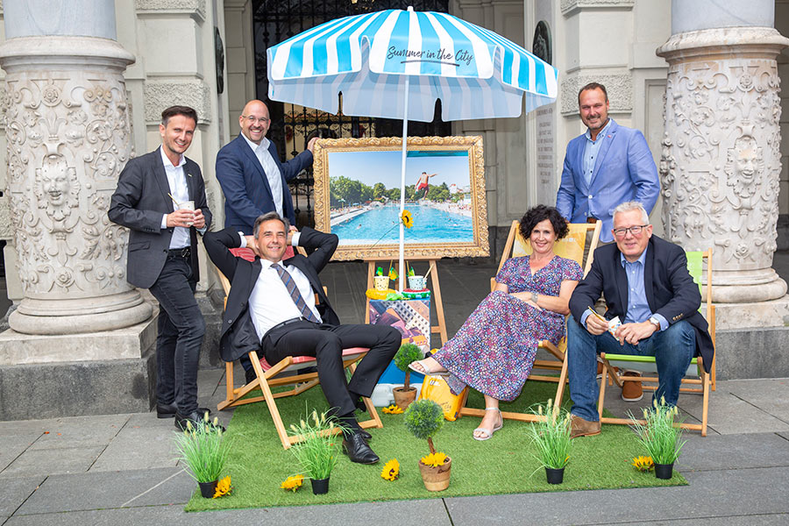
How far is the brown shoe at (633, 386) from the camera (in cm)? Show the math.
Edge pixels: (632, 371), (632, 402)
Real span parallel to the image plane ~ 18.7 cm
Span in pixels = 402 - 371 = 31 px
Focal length ~ 840 px
Depth = focal length * real span / span in pixels = 840 * 18.7 / 31 = 506.7 cm
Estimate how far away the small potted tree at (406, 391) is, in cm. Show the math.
Edge pixels: (412, 343), (399, 408)
Real span parallel to the image plane ~ 39.9 cm
Span in pixels = sqrt((412 - 399)**2 + (408 - 343)**2) = 66 px
Depth = focal length * real span / span in pixels = 840 * 39.9 / 66 = 507.8 cm
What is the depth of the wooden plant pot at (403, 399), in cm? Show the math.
Edge pixels: (392, 392), (416, 392)
Real span parallel to the image plane ~ 14.4 cm
Span in pixels = 416 - 392 = 24 px
Depth = focal length * real span / span in pixels = 840 * 14.4 / 24 = 504.0 cm
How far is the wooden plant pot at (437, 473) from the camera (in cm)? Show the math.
Edge pixels: (446, 457), (446, 489)
Real span parallel to the image plane ~ 14.3 cm
Span in pixels = 489 - 457 = 32 px
Depth = focal length * real span / span in pixels = 840 * 14.3 / 32 = 375.4 cm
